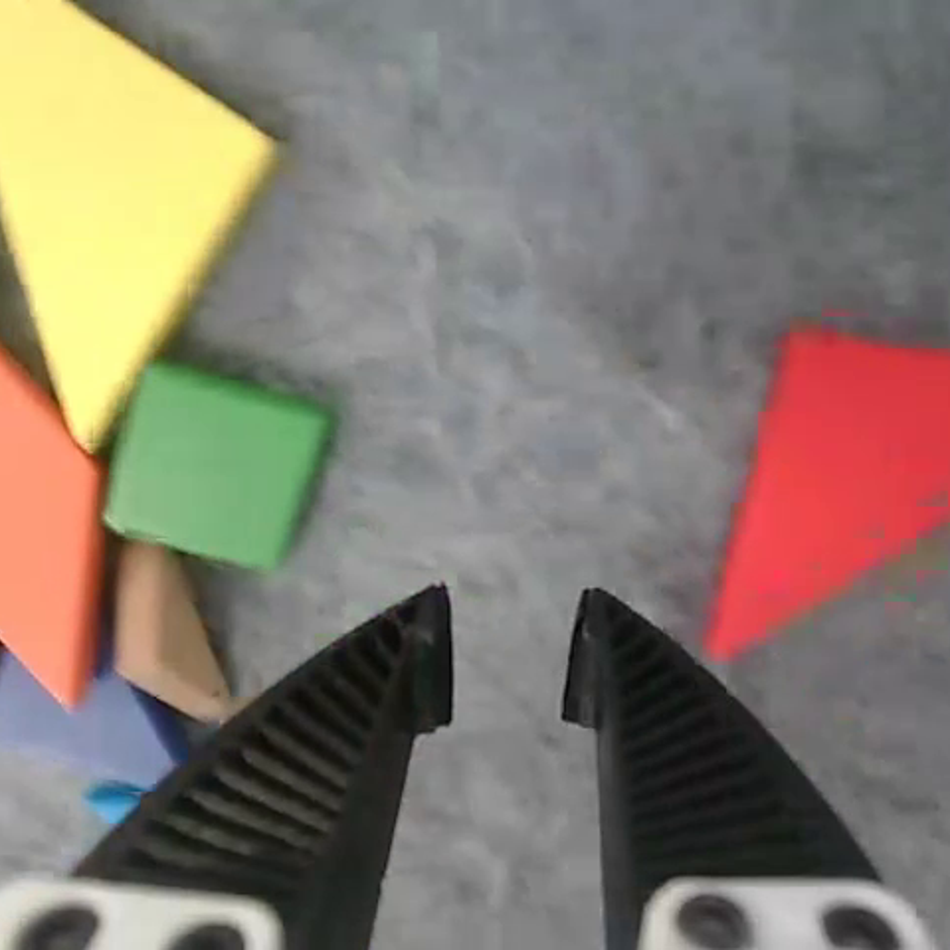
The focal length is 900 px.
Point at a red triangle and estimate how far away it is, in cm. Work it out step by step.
Pixel: (881, 466)
Opposite edges: (808, 329), (929, 531)
Size in pixels = sqrt((929 - 808)^2 + (531 - 329)^2) = 235 px
Actual size: about 4.8 cm
Distance = focal length * actual size / size in pixels = 900 * 4.8 / 235 = 18.4 cm
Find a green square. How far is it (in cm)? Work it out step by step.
Pixel: (218, 462)
Opposite edges: (116, 441), (311, 492)
Size in pixels = sqrt((311 - 116)^2 + (492 - 441)^2) = 202 px
Actual size: about 3.8 cm
Distance = focal length * actual size / size in pixels = 900 * 3.8 / 202 = 16.9 cm
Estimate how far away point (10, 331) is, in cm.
17.5
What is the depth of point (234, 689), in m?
0.197
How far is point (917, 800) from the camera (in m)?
0.198
